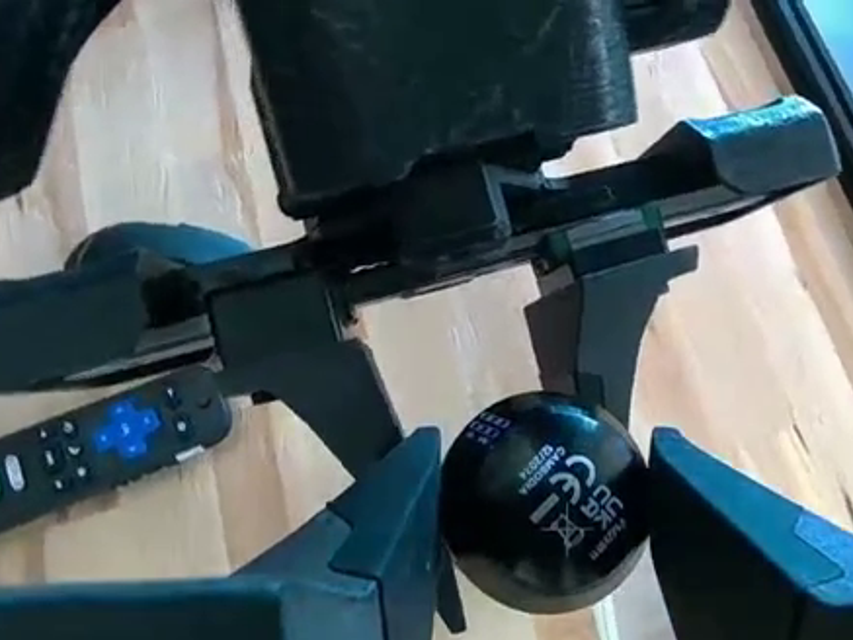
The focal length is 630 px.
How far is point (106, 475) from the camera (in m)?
0.285
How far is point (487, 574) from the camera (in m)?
0.088
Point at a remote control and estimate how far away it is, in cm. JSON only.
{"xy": [110, 441], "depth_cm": 28.9}
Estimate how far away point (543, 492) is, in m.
0.086
